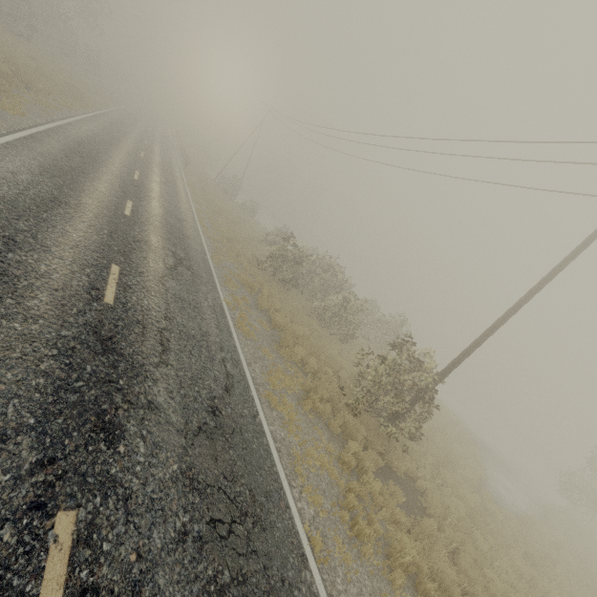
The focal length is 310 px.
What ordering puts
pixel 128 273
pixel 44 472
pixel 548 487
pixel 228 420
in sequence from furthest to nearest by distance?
pixel 548 487
pixel 128 273
pixel 228 420
pixel 44 472

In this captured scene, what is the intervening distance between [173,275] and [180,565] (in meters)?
7.56

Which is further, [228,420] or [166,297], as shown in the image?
[166,297]

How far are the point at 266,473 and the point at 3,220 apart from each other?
7293 millimetres

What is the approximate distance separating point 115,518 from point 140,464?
28.5 inches

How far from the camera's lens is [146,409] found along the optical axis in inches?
194

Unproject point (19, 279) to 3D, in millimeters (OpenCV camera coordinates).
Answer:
(-4782, -328, 5282)

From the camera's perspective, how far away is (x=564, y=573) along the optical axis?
12.6 meters

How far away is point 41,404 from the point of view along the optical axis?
12.8 ft

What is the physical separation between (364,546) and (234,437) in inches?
137

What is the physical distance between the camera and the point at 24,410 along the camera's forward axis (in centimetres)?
372

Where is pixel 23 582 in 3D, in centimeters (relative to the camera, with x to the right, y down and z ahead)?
(-237, 244, 265)

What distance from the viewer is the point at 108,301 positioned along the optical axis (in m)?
6.39

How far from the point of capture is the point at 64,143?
41.2ft

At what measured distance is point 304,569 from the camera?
15.3 ft

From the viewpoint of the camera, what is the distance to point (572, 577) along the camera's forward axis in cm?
1297

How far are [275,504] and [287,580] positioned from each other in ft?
3.49

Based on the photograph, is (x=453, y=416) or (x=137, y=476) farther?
(x=453, y=416)

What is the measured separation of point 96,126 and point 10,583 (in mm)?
23555

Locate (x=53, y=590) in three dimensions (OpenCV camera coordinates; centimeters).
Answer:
(-217, 258, 272)

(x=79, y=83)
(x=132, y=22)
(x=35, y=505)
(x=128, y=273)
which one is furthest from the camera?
(x=132, y=22)

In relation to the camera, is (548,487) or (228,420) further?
(548,487)
